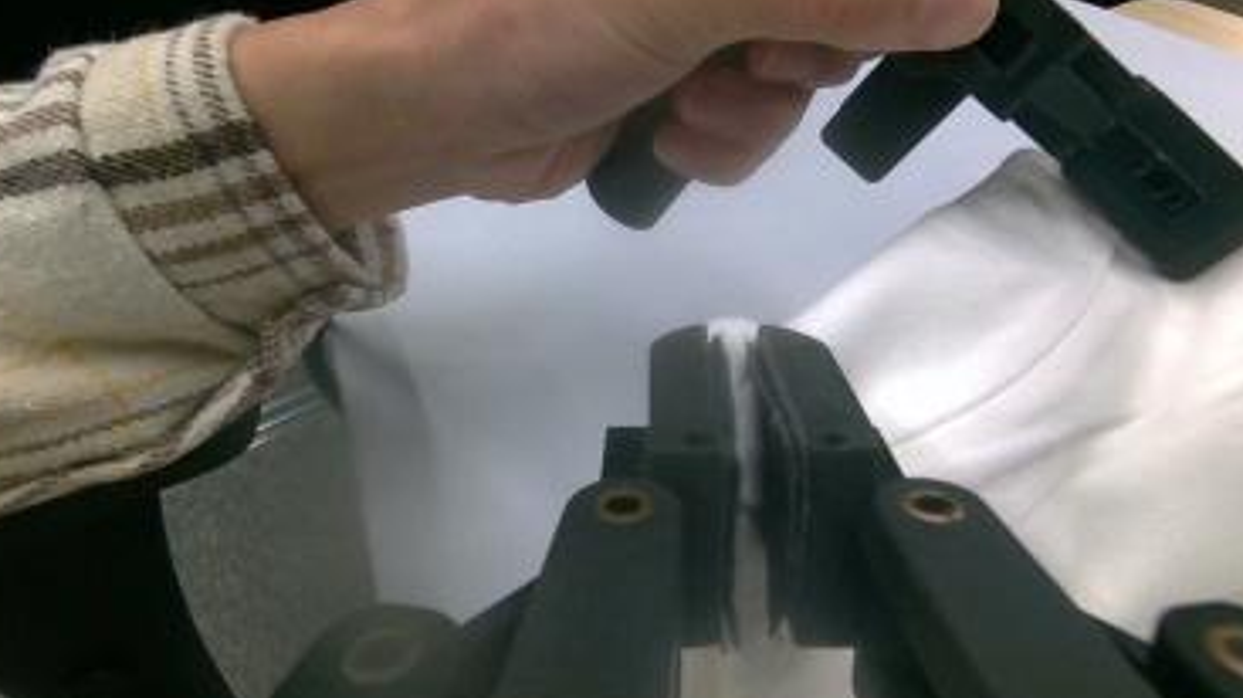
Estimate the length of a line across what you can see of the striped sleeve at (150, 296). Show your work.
True size ≈ 10.2 cm
Edges: (77, 48), (193, 441)
Size in pixels = √((193 - 77)² + (441 - 48)²) = 410 px
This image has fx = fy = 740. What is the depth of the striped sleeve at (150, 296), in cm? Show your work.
Depth = focal length × true size / size in pixels = 740 × 10.2 / 410 = 18.4 cm
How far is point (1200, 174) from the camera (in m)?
0.150
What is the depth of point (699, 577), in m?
0.080
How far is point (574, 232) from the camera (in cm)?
35.8
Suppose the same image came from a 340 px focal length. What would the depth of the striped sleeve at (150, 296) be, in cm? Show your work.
Depth = focal length × true size / size in pixels = 340 × 10.2 / 410 = 8.5 cm
